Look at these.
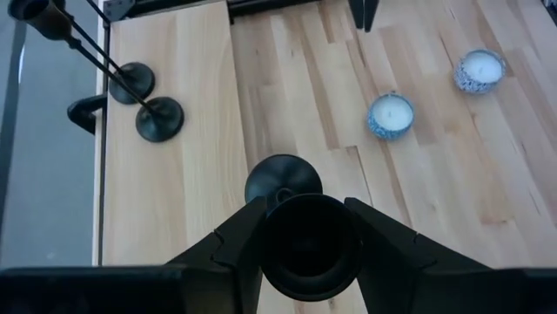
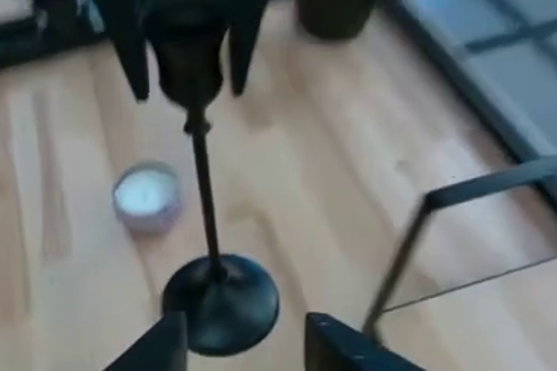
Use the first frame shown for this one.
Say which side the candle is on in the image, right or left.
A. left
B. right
B
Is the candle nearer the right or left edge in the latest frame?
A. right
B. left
B
